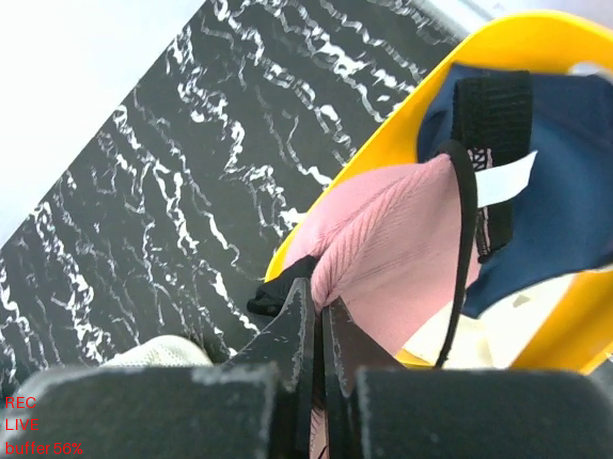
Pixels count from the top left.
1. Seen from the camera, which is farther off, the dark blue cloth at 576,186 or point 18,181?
point 18,181
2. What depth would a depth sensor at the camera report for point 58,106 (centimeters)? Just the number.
60.4
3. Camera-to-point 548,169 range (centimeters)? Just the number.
27.0
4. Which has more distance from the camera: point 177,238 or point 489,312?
point 177,238
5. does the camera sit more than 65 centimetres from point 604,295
No
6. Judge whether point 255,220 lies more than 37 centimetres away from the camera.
Yes
